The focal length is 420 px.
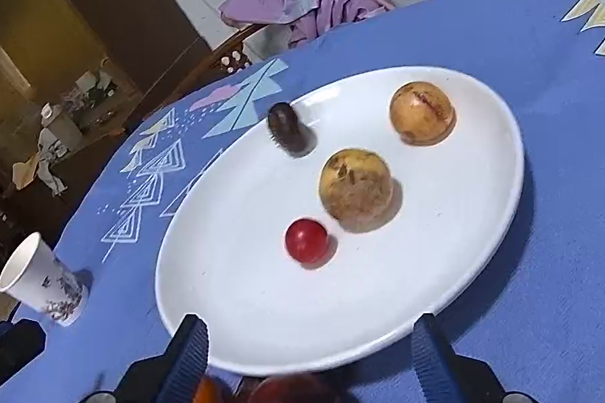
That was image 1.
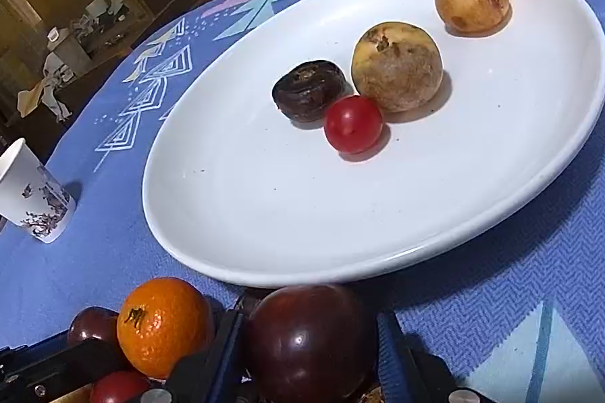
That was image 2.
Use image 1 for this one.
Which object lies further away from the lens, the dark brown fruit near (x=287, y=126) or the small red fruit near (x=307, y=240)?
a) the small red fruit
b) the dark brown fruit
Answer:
b
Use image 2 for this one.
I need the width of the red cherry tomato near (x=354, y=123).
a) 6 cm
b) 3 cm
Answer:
b
